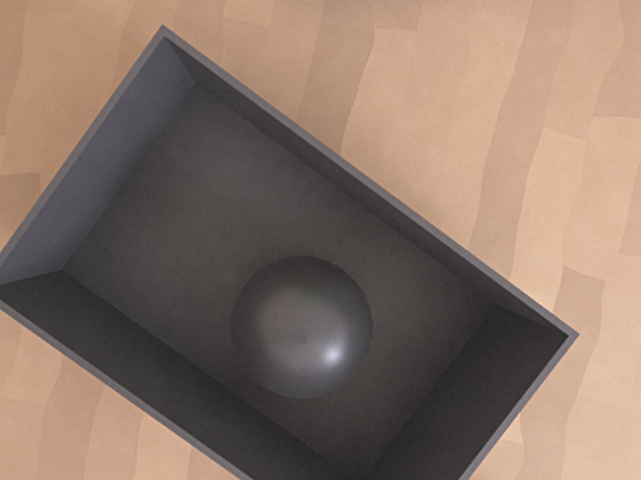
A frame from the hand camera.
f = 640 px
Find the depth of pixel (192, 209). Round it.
Around 28 cm.
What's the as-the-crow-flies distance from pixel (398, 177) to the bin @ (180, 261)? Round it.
Somewhere around 10 cm.
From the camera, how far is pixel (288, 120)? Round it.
I'd estimate 21 cm.
